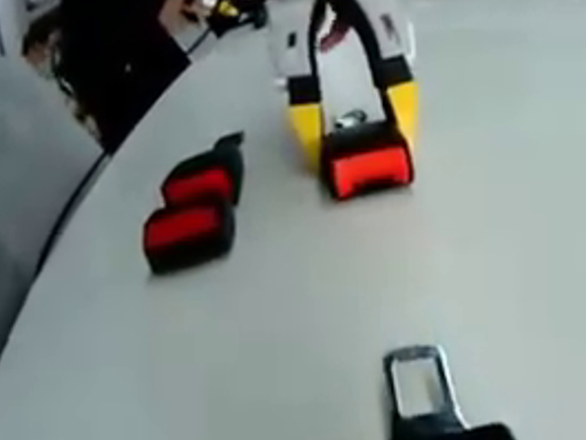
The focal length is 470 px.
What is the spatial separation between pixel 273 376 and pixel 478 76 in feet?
1.320

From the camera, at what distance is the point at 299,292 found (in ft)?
0.709

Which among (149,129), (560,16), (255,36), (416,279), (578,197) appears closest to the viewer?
(416,279)

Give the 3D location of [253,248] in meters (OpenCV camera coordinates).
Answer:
(-0.022, 0.015, 0.261)

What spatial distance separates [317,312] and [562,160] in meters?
0.191

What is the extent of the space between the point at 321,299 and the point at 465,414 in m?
0.088

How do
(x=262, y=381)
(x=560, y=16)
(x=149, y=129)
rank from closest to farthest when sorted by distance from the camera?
(x=262, y=381) < (x=149, y=129) < (x=560, y=16)

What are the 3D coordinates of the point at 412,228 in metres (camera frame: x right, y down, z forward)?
(0.061, 0.004, 0.236)

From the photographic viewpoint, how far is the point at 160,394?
18.8 cm

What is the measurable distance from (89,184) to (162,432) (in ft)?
1.217

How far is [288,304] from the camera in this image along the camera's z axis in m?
0.212

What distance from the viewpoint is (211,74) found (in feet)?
2.702

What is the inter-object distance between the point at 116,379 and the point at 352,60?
1.742ft

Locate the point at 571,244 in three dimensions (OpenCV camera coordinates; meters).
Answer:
(0.131, 0.008, 0.193)

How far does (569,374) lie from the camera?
135 millimetres

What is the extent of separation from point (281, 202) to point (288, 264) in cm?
6.9

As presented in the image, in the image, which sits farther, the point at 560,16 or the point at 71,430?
the point at 560,16

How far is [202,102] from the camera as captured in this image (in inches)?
24.69

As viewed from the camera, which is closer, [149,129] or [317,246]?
[317,246]

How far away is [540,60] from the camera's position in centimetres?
48.8

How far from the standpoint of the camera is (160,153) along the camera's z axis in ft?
1.556

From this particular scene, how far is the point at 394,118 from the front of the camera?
299 mm

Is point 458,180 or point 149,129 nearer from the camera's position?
point 458,180
